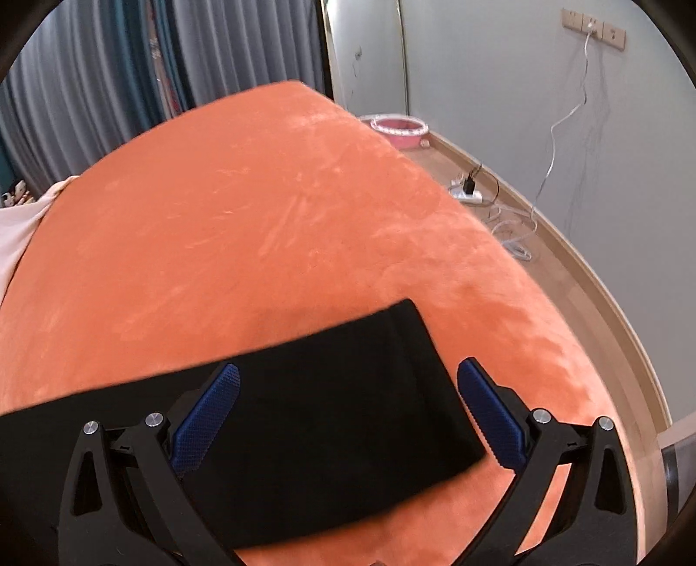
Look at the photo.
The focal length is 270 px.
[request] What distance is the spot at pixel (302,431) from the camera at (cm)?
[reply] 12.3 centimetres
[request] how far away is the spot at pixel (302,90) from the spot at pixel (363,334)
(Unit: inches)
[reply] 32.2 inches
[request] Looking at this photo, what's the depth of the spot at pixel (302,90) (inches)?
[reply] 25.8 inches
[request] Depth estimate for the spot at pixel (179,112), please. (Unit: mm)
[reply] 1112 millimetres
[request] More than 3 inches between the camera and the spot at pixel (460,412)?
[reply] yes
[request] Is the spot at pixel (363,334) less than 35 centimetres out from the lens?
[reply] yes
